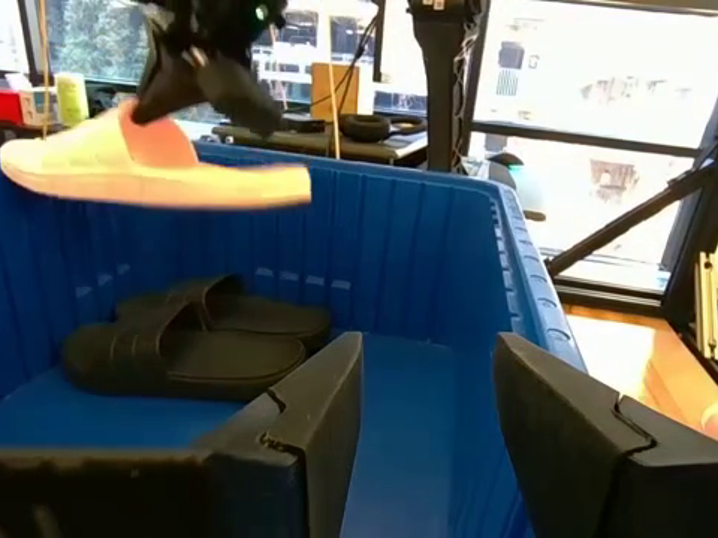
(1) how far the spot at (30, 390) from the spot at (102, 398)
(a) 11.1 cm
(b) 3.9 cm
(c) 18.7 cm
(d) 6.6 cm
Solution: d
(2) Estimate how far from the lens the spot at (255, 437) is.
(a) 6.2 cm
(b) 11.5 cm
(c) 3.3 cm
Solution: a
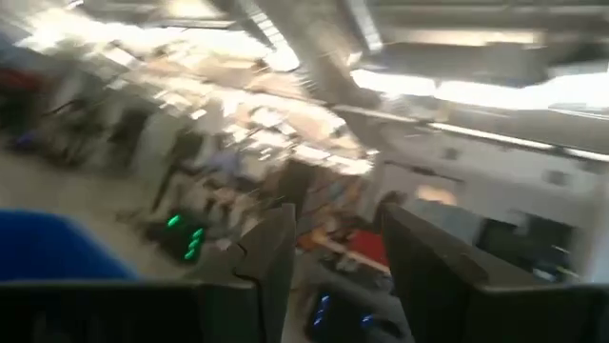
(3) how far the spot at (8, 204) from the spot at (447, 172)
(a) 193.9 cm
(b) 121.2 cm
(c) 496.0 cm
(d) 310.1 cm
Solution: c
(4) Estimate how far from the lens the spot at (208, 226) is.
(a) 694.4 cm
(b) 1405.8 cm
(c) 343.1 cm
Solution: c
